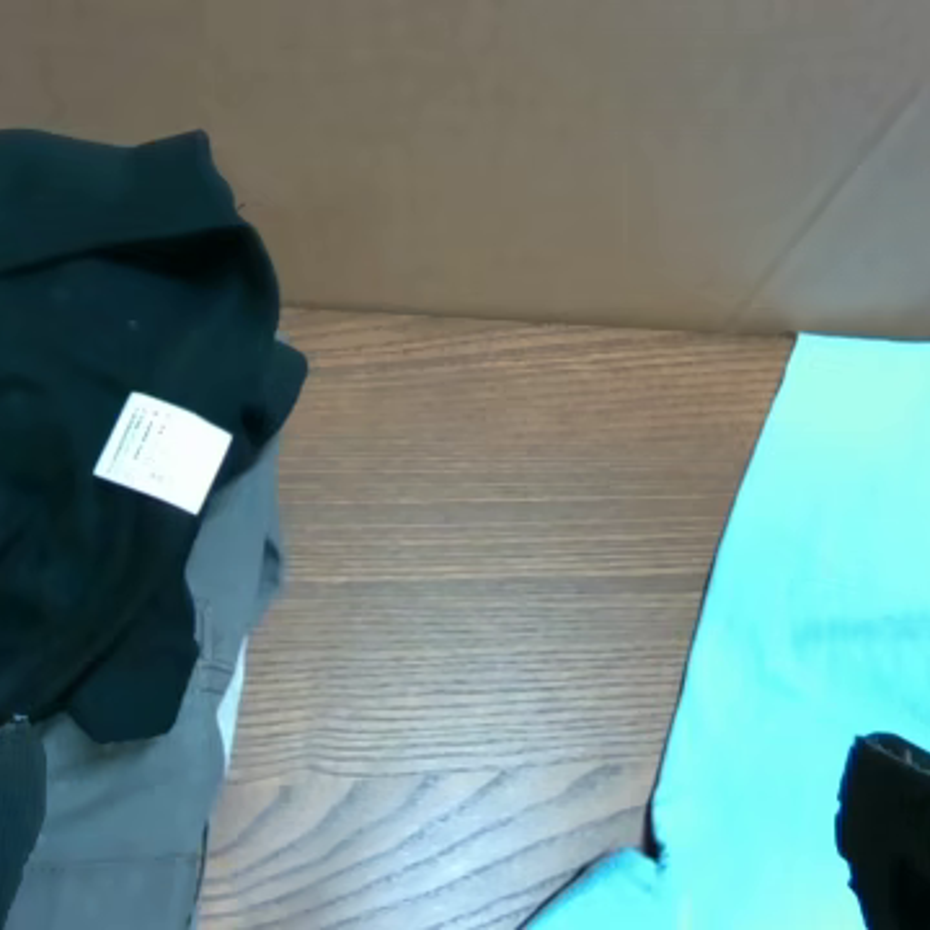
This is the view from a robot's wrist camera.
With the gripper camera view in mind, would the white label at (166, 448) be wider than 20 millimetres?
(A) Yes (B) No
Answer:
(A)
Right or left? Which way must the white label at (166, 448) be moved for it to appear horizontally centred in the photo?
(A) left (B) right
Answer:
(B)
